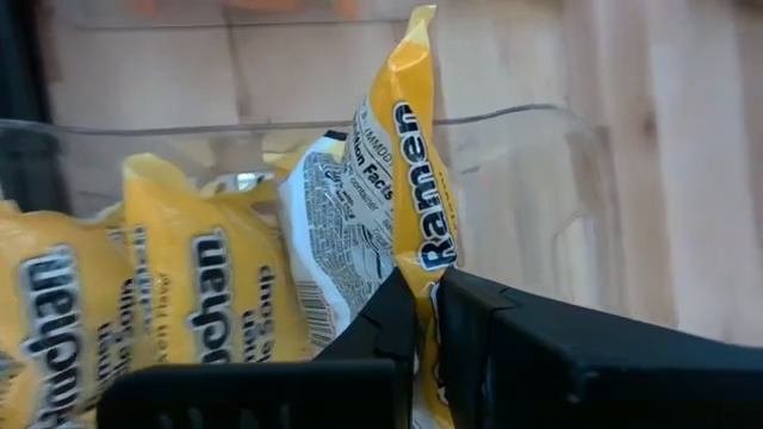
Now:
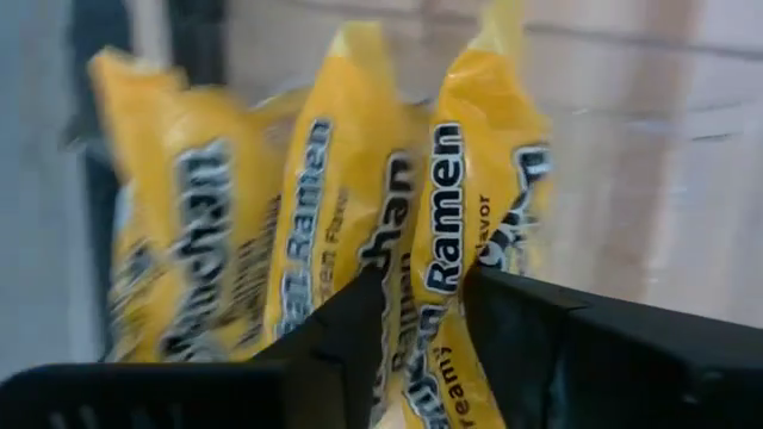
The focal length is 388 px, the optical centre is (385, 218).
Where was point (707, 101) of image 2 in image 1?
[469, 148]
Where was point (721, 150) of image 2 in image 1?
[488, 180]
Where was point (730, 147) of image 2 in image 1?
[492, 176]
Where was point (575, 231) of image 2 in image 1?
hidden
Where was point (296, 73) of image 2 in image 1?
hidden
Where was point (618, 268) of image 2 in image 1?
hidden
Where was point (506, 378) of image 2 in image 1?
on the gripper
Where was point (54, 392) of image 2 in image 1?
on the gripper
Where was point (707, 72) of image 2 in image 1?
[463, 128]
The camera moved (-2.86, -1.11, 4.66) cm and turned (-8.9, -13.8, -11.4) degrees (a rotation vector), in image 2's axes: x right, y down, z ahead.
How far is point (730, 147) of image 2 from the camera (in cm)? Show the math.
Same point in image 1: (492, 176)
Lens distortion: small
With the camera's turn undone = (492, 176) rotated by (8.9, 13.8, 11.4) degrees = (620, 141)
Parallax in x = 620 - 730 = -110 px
Pixels from centre = 620 - 385 = 235 px
Depth = (focal length × move right - pixels from centre × move ahead) / parallax = (388 × (-2.86) - 235 × 4.66) / (-110) = (-1109.68 - 1095.1) / (-110) = -2204.78 / (-110) = 20.0 cm
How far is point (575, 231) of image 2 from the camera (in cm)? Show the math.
Same point in image 1: hidden, so can't triangulate
Depth ≈ 20.5 cm
